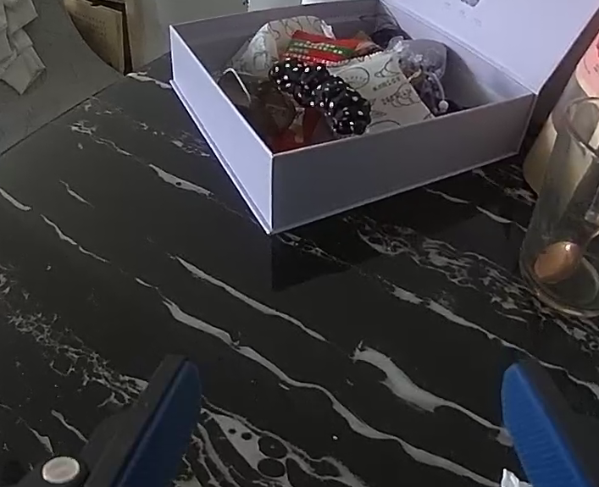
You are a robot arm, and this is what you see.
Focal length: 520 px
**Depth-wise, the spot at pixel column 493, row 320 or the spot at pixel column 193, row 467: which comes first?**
spot at pixel column 193, row 467

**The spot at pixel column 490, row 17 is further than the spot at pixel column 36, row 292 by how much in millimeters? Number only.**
113

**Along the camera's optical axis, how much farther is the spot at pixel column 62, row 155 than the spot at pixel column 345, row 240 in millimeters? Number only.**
55

